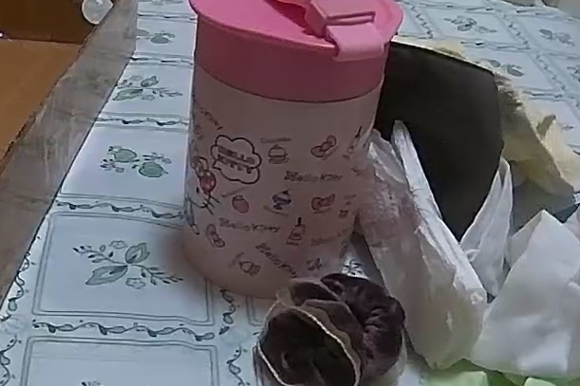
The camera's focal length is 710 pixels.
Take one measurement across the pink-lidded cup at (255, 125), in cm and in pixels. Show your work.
True size ≈ 7.7 cm
Opposite edges: (190, 124), (369, 129)
Size in the image = √((369 - 190)² + (129 - 124)²) = 179 px
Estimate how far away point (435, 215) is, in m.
0.31
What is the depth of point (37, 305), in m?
0.31
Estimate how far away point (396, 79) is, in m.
0.33
